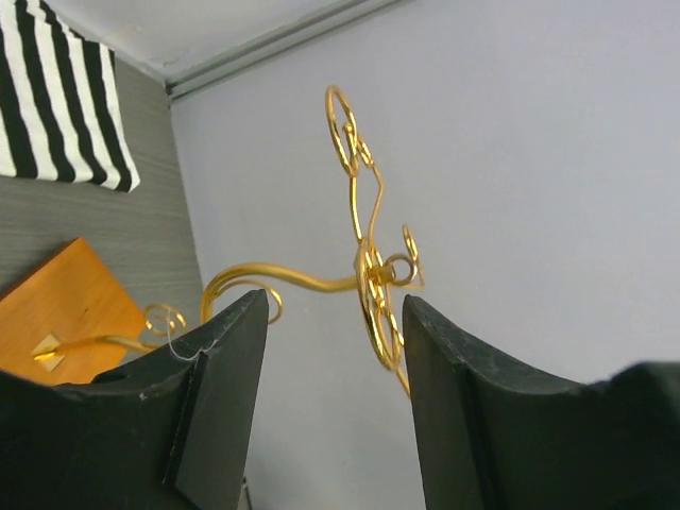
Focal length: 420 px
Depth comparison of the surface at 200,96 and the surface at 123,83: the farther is the surface at 200,96.
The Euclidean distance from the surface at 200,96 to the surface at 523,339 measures 63 cm.
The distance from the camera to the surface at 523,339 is 55 cm.
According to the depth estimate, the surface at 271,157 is 66 cm from the camera.
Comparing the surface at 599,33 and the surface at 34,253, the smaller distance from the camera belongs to the surface at 34,253.
